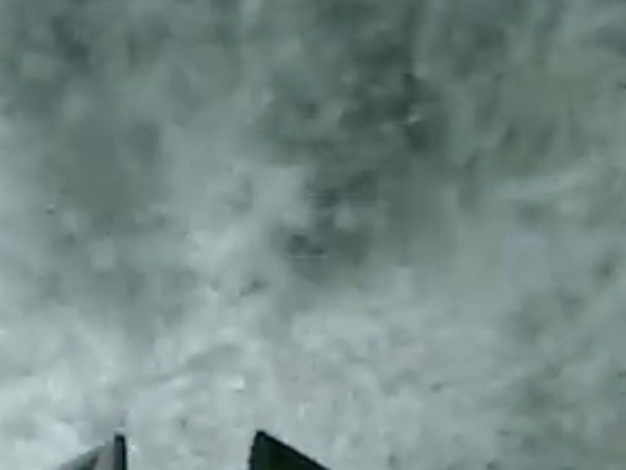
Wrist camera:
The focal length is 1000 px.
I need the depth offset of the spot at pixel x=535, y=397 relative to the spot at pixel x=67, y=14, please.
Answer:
About 4.4 cm further away.
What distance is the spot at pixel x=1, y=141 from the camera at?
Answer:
Roughly 11.5 cm from the viewpoint.
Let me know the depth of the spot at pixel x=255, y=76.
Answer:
Depth: 11.7 cm.
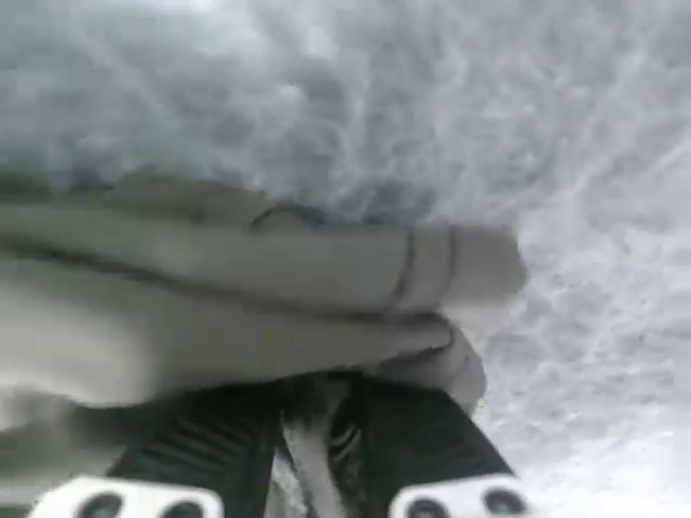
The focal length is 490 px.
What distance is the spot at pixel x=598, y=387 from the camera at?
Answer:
Roughly 15.5 cm from the viewpoint.
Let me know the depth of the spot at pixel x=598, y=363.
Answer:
Depth: 14.4 cm.
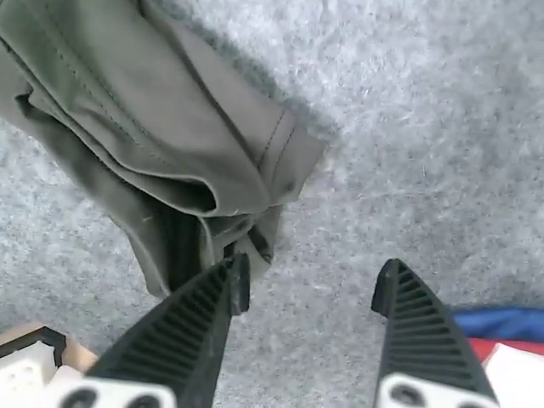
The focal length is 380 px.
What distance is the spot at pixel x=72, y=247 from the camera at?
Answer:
Roughly 20.6 cm from the viewpoint.
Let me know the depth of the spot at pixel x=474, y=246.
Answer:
Depth: 22.4 cm.
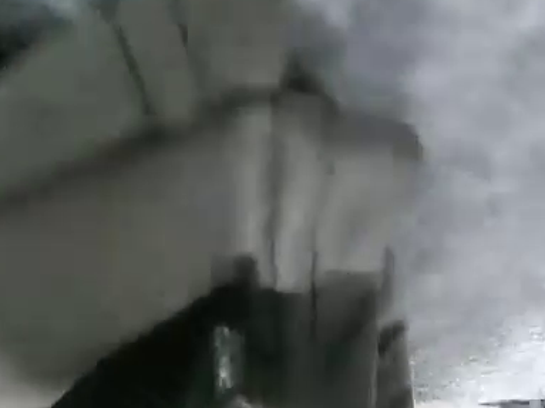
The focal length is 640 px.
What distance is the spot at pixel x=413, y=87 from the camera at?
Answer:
Roughly 10.2 cm from the viewpoint.
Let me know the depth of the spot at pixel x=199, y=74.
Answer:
Depth: 9.4 cm.
